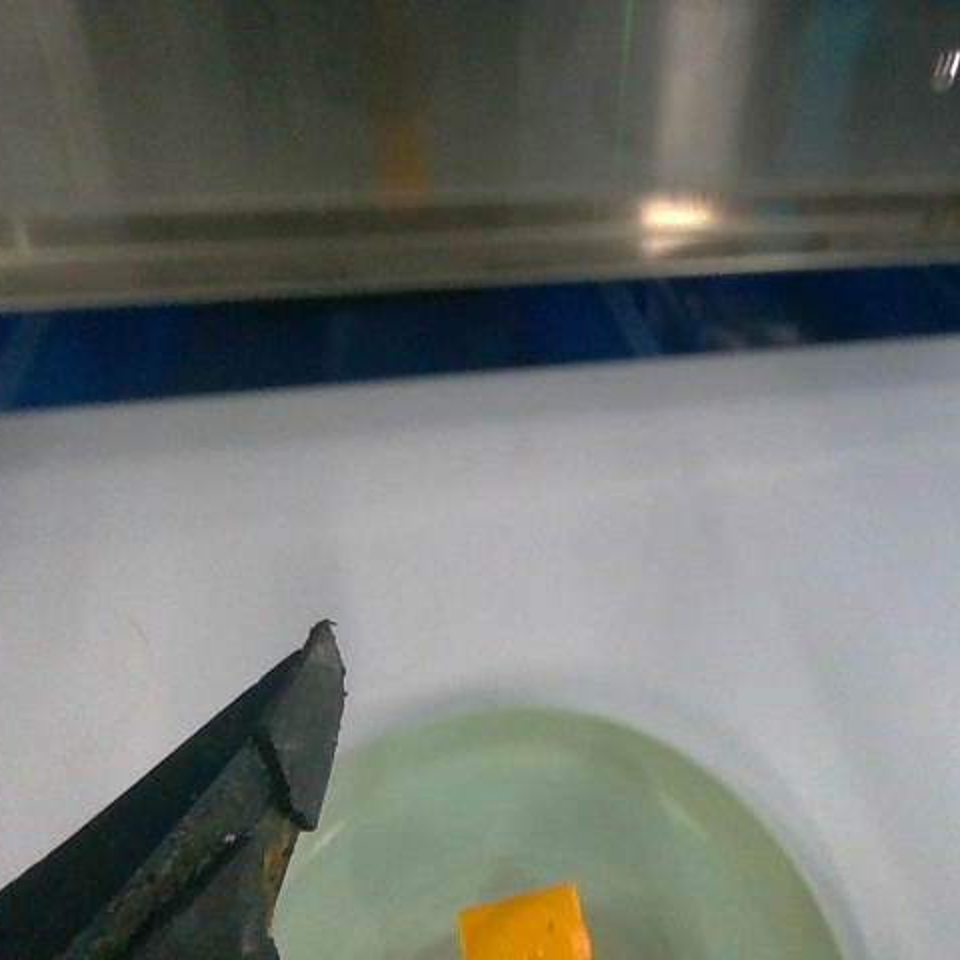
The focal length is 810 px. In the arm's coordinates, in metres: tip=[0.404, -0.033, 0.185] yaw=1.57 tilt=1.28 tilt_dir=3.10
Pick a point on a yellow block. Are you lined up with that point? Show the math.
Yellow block: at (525, 927)
Going straight down, the gripper lands at: (585, 936)
Gap right in the image ≈ -0.014 m
Gap up in the image ≈ 0.002 m
Image right, in the arm's axes = (cos(yaw), sin(yaw)) = (cos(1.57), sin(1.57)) = (0.001, 1.000)
Image up, in the arm's axes = (-sin(yaw), cos(yaw)) = (-1.000, 0.001)
Move = gap right × image right + gap up × image up = -0.014 × (0.001, 1.000) + 0.002 × (-1.000, 0.001) = (-0.002, -0.014) m
New position = tip + move = (0.404, -0.033) + (-0.002, -0.014) = (0.402, -0.047) m
Length of the move = √((-0.002)² + (-0.014)²) = 0.014 m
Lined up (within 0.02 m)? 0.014 < 0.02, so yes
